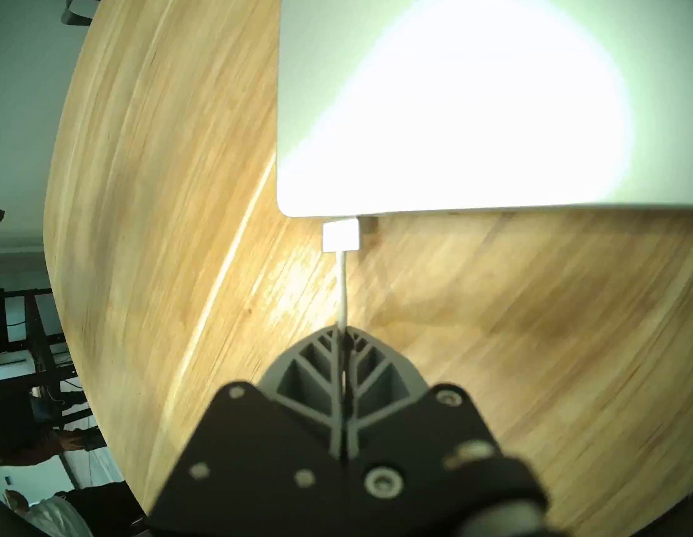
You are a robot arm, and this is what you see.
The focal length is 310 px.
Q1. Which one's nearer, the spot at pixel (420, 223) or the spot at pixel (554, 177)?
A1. spot at pixel (554, 177)

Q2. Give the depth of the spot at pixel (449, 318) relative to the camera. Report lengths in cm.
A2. 11.5

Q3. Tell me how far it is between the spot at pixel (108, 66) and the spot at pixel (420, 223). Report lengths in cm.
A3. 39.6

